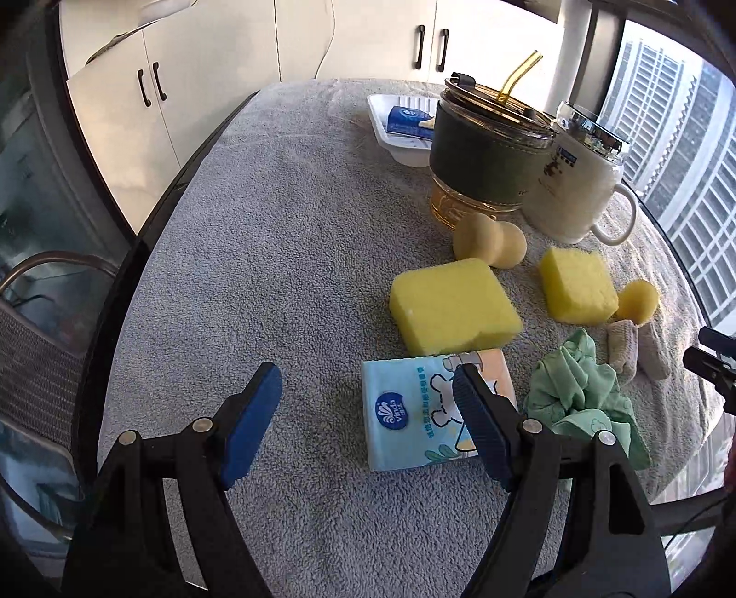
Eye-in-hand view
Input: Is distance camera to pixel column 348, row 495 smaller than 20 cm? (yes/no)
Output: yes
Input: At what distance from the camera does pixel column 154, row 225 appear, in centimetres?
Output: approximately 22.6 cm
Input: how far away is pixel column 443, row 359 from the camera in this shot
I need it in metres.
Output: approximately 0.130 m
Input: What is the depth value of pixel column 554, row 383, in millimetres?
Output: approximately 116 mm
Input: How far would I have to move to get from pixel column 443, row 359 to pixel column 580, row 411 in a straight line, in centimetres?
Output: approximately 8.4 cm
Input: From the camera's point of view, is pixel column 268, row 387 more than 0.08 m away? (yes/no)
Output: yes
